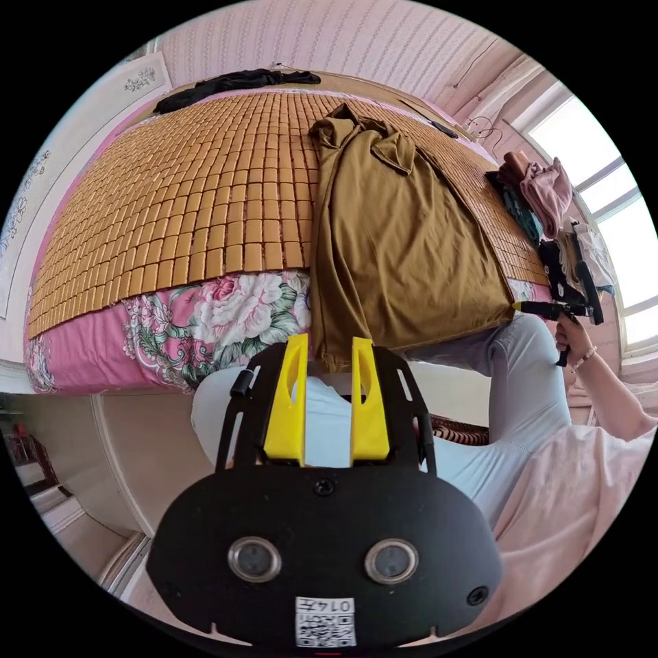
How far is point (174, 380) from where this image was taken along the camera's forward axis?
21.1 centimetres

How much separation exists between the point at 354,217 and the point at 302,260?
111 millimetres

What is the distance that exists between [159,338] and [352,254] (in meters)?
0.277

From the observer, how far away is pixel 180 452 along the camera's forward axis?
57.4 centimetres

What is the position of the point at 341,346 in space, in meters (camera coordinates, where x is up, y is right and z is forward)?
(-0.014, 0.012, 0.246)

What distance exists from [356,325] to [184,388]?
26.2 cm

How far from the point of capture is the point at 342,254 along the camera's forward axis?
9.55 inches

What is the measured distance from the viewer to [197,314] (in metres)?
0.197

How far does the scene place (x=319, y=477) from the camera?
48 mm

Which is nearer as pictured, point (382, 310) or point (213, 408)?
point (213, 408)

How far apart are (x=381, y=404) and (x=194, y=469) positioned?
37.78 inches

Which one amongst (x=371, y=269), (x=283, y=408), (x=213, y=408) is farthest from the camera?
(x=371, y=269)

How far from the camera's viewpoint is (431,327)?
0.284 meters

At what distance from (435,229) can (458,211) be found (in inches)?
5.88

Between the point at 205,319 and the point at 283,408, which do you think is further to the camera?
the point at 205,319

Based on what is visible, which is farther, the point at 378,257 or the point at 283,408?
the point at 378,257

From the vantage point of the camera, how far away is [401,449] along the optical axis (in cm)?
6.0

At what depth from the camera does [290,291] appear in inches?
9.07

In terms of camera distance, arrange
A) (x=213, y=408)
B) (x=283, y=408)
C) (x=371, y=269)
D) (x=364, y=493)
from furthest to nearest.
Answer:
(x=371, y=269) > (x=213, y=408) > (x=283, y=408) > (x=364, y=493)

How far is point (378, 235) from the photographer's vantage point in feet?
0.858

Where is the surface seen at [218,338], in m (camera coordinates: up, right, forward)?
(-0.003, -0.137, 0.210)

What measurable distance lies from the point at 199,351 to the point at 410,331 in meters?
0.289

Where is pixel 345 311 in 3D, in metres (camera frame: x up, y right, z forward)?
(0.029, 0.017, 0.236)
